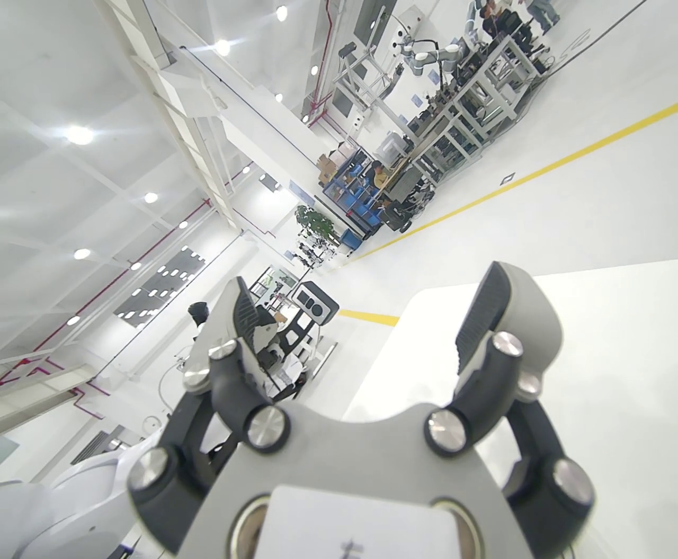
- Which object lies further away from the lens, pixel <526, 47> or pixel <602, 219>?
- pixel <526, 47>
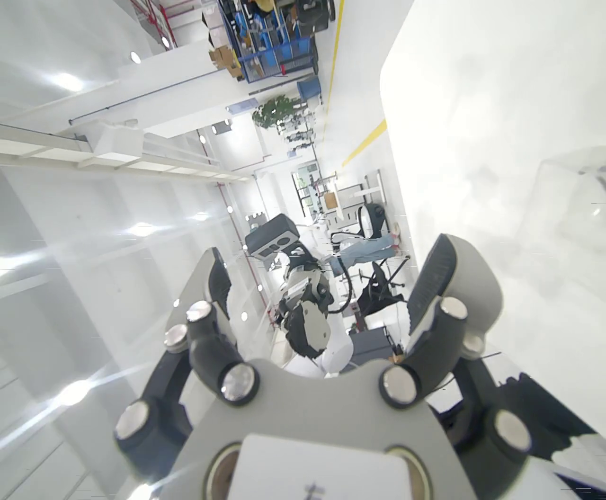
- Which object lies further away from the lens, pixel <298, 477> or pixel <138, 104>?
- pixel <138, 104>
